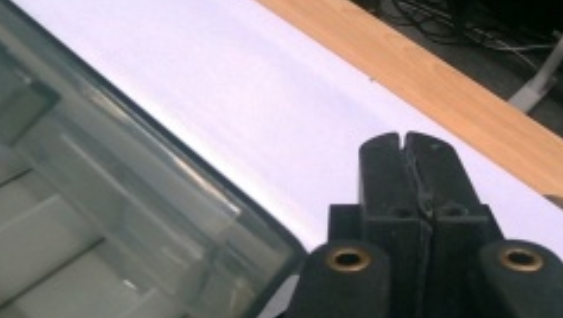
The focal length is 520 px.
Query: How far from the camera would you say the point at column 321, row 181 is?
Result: 268 mm.
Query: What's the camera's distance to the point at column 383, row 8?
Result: 1723 mm.
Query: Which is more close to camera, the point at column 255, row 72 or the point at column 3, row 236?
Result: The point at column 3, row 236.
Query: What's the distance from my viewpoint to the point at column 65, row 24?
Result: 313 mm.
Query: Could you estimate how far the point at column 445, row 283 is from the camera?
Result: 77 mm.
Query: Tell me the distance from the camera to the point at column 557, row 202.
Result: 316 mm.
